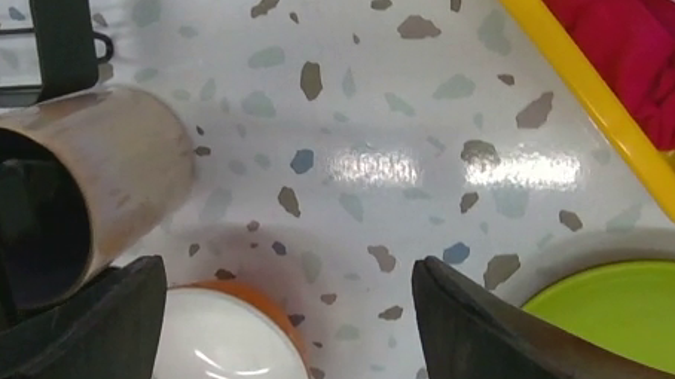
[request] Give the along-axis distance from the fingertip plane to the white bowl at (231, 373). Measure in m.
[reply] 0.077
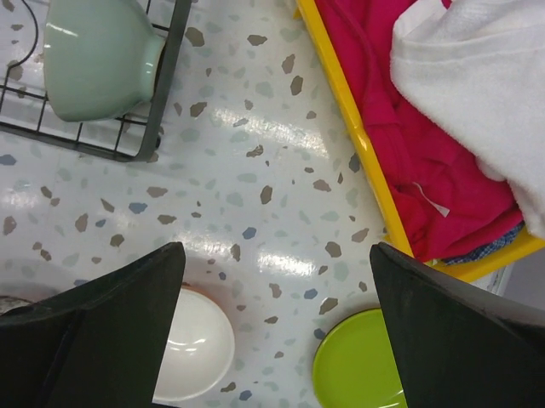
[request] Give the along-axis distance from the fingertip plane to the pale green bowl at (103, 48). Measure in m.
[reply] 0.152
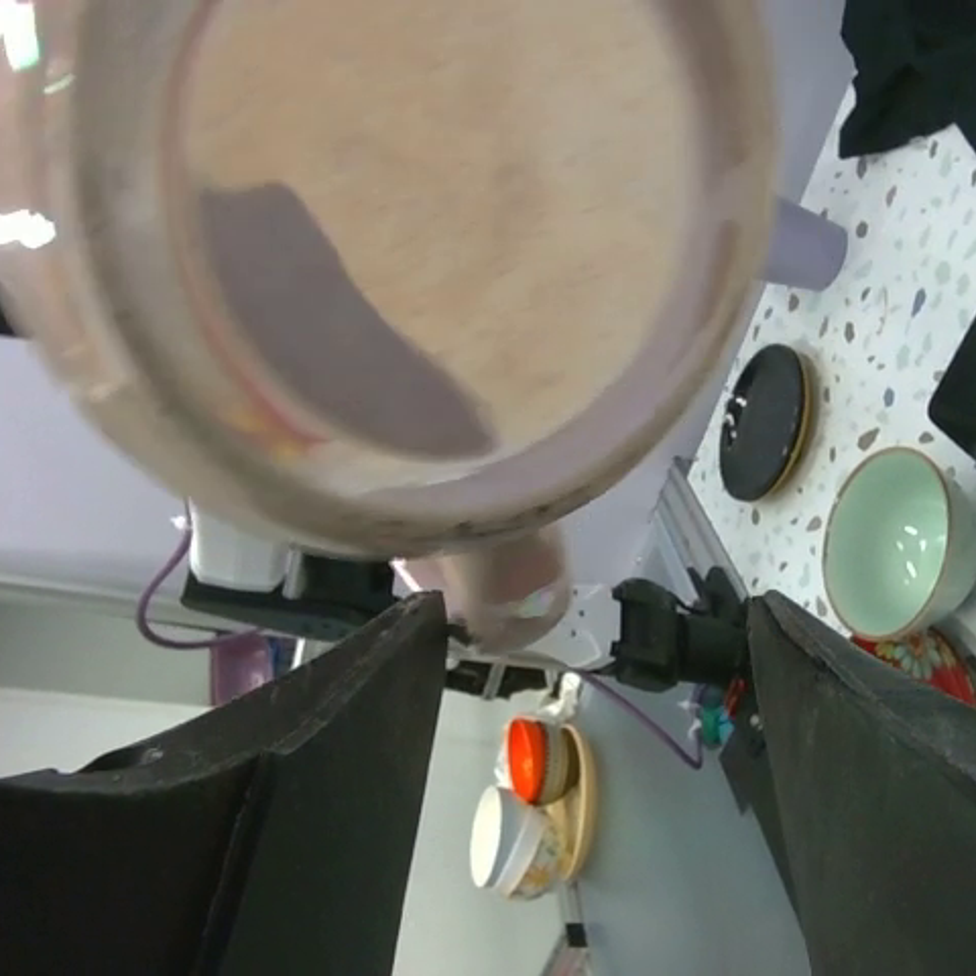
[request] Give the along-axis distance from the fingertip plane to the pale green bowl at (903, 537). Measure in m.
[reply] 0.237
